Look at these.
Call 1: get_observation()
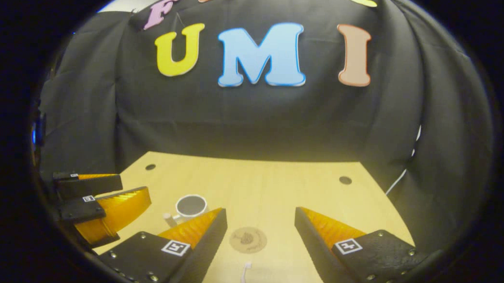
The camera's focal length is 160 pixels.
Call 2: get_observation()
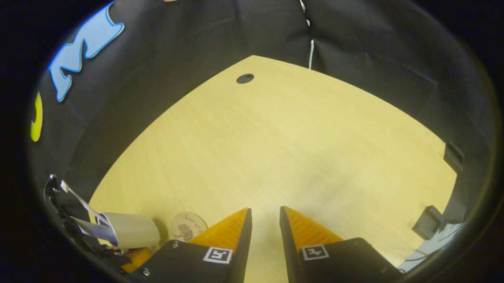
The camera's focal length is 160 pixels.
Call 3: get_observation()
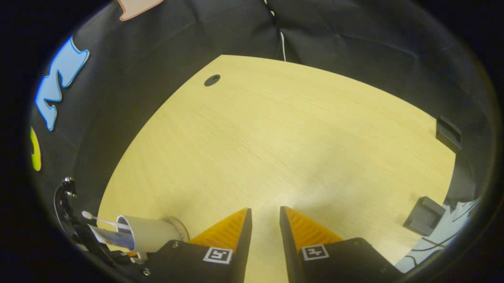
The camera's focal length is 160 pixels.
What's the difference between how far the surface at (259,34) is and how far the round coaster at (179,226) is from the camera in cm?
around 29.9 cm

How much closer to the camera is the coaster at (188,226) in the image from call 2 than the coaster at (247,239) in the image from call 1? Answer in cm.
6.4 cm

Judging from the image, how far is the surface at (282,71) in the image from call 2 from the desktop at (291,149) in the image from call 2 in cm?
around 31.3 cm

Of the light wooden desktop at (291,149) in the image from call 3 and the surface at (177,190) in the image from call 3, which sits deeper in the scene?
the surface at (177,190) in the image from call 3

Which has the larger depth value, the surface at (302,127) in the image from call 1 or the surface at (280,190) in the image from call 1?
the surface at (302,127) in the image from call 1

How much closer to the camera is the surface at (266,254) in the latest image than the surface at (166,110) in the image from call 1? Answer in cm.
52.0 cm

